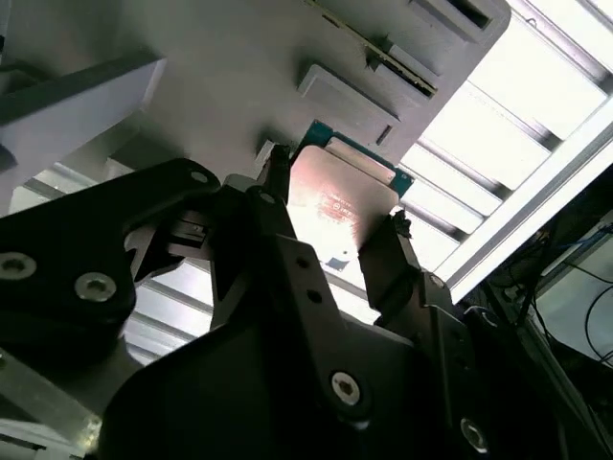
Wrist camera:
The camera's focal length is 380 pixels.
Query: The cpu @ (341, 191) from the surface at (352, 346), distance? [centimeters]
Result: 8.1 centimeters
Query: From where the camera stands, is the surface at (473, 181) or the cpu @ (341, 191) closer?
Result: the cpu @ (341, 191)
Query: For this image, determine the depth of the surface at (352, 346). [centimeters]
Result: 7.1 centimeters
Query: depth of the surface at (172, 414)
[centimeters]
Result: 5.5 centimeters
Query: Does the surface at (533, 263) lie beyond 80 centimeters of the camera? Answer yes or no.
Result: yes
